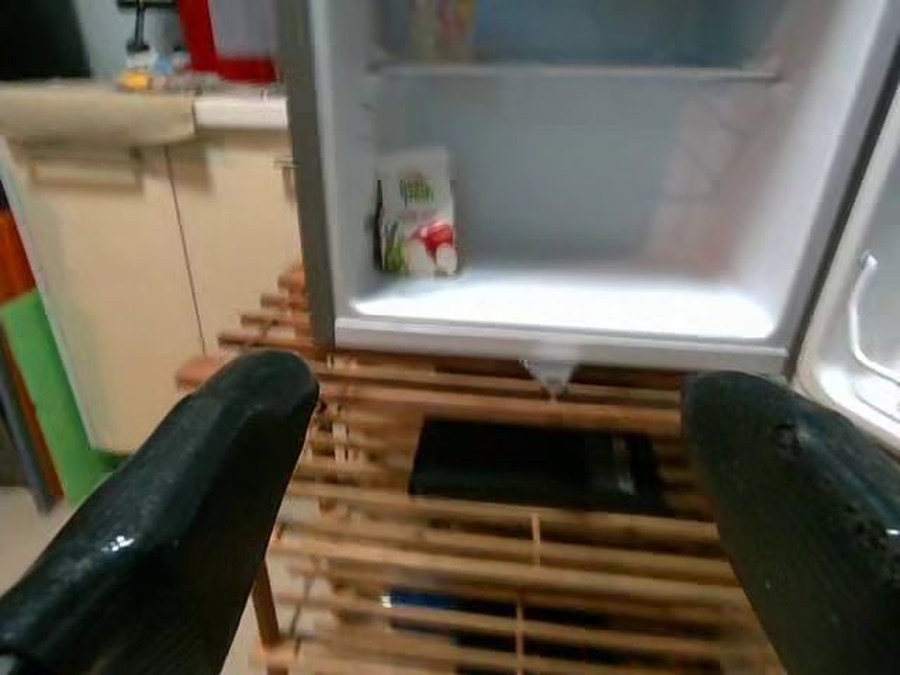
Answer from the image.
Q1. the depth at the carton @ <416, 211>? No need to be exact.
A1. 53 centimeters

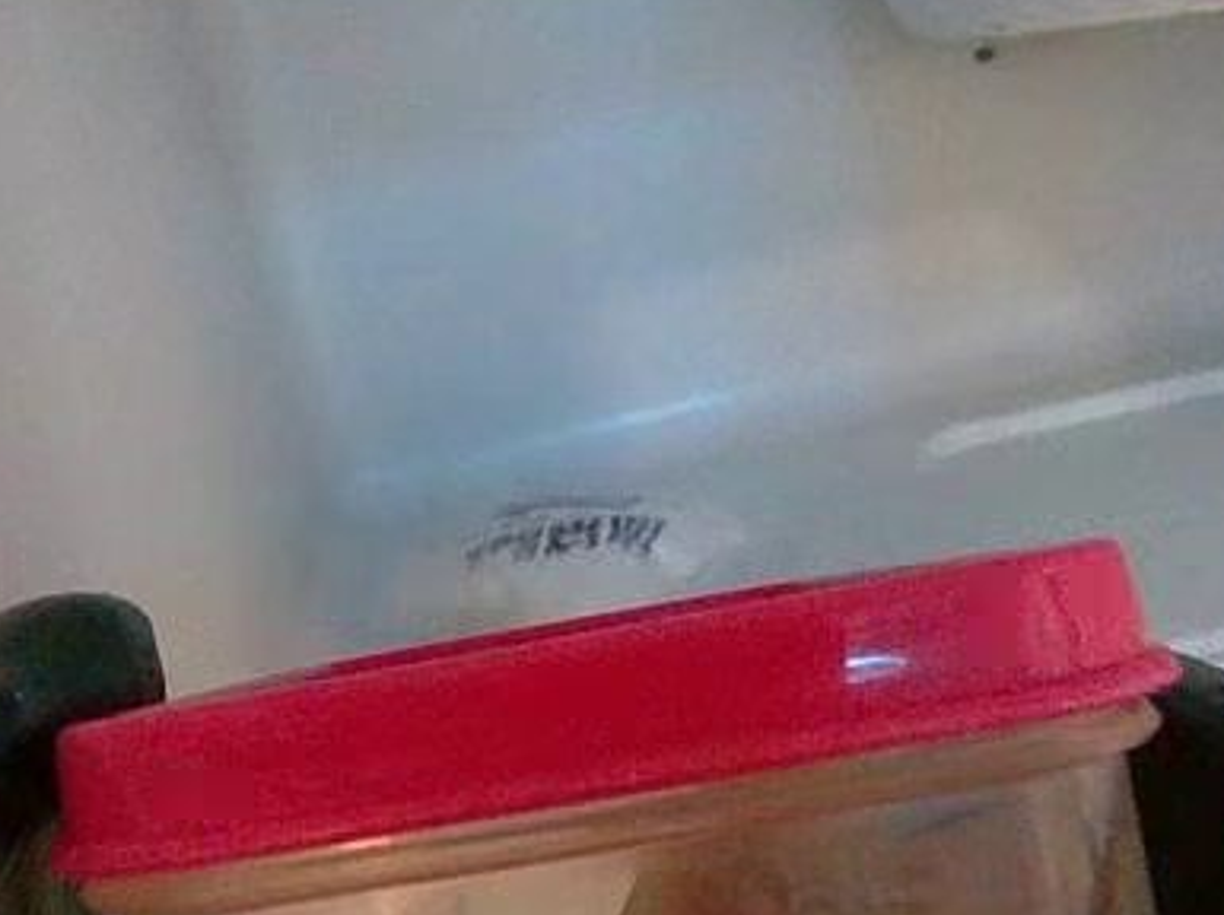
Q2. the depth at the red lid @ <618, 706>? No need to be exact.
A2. 6 centimeters

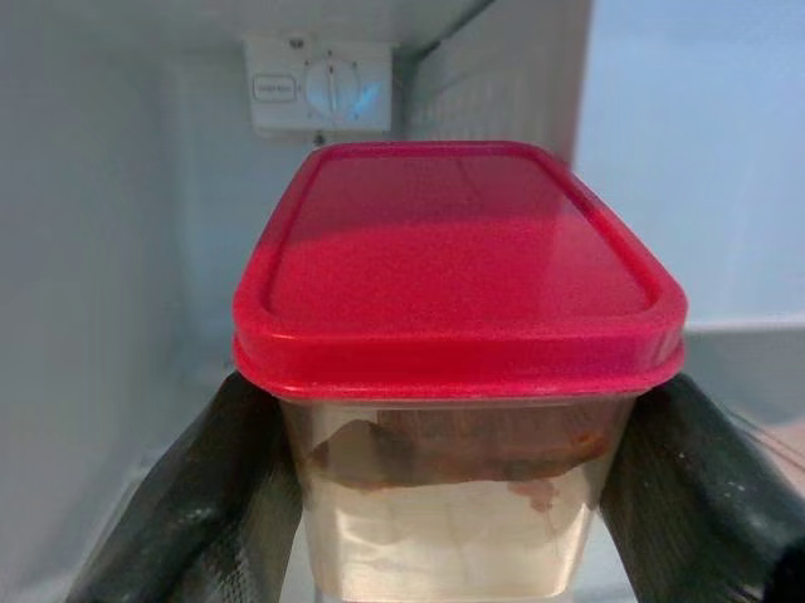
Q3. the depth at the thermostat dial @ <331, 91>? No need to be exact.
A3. 33 centimeters

